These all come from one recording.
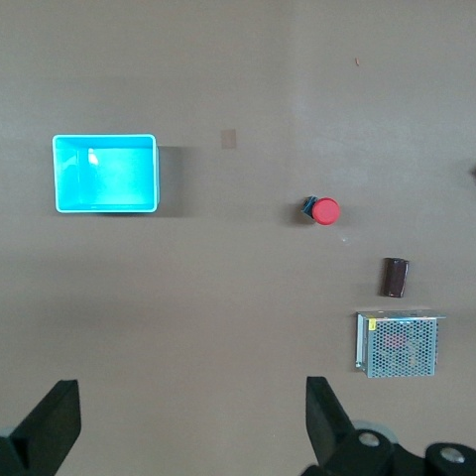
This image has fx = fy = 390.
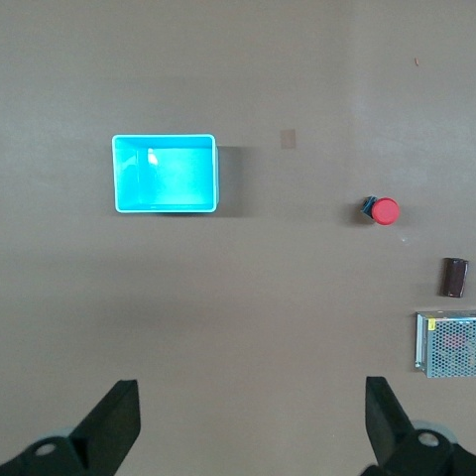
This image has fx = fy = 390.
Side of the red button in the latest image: right.
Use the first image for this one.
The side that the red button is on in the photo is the right.
